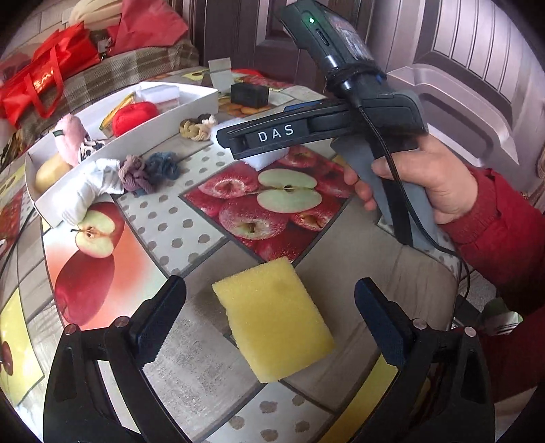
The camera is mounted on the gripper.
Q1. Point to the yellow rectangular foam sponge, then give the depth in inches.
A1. (272, 323), 3.7 inches

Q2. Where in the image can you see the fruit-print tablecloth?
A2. (153, 218)

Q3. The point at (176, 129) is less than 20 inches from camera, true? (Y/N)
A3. Y.

